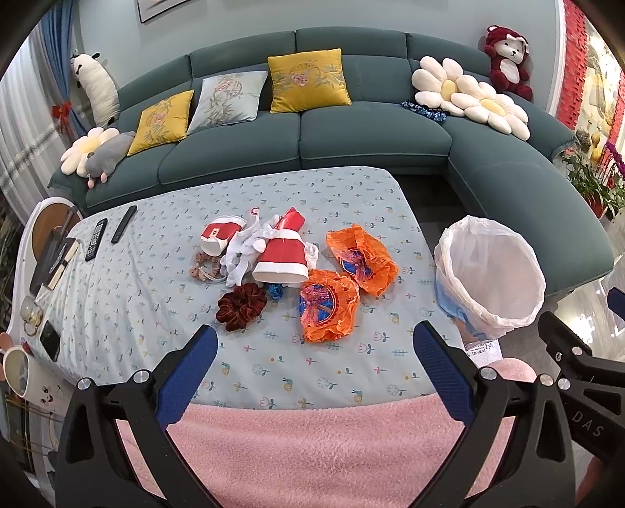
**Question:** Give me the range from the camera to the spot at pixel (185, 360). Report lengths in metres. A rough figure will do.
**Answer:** About 0.08 metres from the camera.

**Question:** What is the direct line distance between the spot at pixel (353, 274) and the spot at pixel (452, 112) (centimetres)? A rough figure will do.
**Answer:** I'd say 128 centimetres.

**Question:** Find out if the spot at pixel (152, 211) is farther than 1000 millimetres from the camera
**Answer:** No.

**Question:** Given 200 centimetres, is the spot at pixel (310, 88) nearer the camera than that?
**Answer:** Yes.

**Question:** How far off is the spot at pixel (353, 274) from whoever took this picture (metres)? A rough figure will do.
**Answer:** Approximately 0.40 metres.

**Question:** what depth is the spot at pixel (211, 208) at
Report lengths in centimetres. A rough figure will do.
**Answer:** Roughly 57 centimetres from the viewpoint.

